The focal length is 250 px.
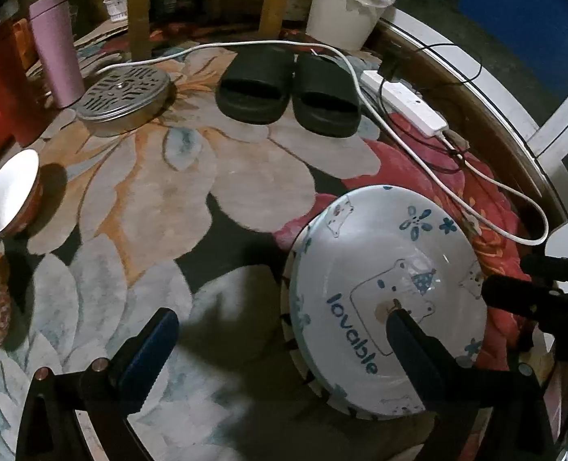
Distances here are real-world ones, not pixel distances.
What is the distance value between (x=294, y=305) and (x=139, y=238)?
15.0cm

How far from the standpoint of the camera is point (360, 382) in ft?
0.477

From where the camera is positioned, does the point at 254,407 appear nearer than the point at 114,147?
Yes

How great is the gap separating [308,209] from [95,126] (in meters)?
0.280

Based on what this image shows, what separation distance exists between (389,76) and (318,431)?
0.546 m

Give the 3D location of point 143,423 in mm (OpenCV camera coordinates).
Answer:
(-111, 150, 128)

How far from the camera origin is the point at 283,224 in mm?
233

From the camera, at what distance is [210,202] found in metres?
0.228

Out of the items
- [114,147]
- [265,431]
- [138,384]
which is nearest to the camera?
[138,384]

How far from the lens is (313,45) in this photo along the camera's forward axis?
37.2 cm

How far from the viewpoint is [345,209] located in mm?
192

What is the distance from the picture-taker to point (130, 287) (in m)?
0.177

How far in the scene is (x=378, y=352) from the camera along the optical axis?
0.543ft

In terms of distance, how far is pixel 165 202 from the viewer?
0.717 ft

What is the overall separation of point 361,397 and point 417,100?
48.6 centimetres

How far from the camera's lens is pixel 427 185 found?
0.308 metres

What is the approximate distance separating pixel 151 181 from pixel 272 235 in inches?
5.37

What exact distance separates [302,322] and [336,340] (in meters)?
0.038

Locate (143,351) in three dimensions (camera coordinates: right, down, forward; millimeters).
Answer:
(-51, 43, 72)

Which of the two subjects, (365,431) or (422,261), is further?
(422,261)

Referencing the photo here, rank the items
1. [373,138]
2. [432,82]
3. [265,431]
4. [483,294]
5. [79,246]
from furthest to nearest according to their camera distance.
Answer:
[432,82] > [373,138] > [79,246] > [265,431] > [483,294]

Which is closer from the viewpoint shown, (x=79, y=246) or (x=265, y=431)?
(x=265, y=431)

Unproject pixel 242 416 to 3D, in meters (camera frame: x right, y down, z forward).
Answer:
(-0.032, 0.141, 0.150)
